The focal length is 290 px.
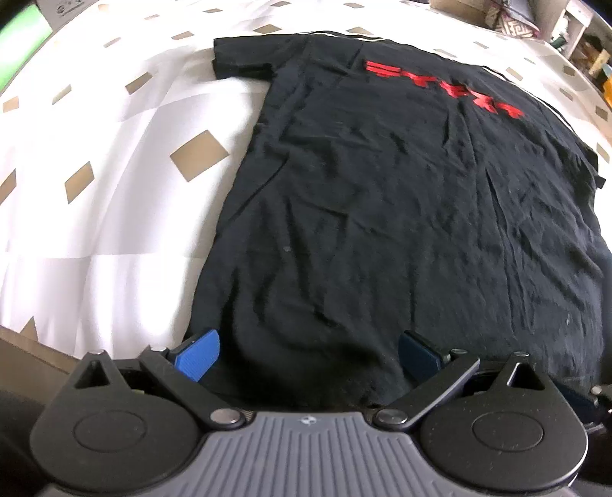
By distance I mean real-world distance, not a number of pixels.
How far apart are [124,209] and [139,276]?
0.224 ft

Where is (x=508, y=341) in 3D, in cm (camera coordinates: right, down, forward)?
(15.5, 5.6, 17.8)

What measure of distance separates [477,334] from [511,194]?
14.9 cm

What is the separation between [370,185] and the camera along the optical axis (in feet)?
0.71

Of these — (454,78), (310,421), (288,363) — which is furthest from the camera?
(454,78)

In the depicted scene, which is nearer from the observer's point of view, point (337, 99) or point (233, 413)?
point (233, 413)

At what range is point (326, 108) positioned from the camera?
24.2 cm

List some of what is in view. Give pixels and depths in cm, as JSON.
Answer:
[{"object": "black T-shirt", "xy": [401, 198], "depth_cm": 21.4}, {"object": "white diamond-patterned tablecloth", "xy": [114, 172], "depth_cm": 22.0}]

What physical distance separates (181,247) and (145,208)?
0.177 ft

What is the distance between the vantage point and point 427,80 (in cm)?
27.0

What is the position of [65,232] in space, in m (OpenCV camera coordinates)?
(-0.234, -0.036, 0.199)

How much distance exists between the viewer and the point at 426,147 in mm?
234

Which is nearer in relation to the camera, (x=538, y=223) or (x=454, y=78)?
(x=538, y=223)

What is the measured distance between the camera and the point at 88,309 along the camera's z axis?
0.17m

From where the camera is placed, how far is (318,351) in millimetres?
175

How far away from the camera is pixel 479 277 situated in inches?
7.74

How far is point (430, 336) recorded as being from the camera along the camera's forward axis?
181 millimetres

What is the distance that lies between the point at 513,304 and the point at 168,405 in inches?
9.46
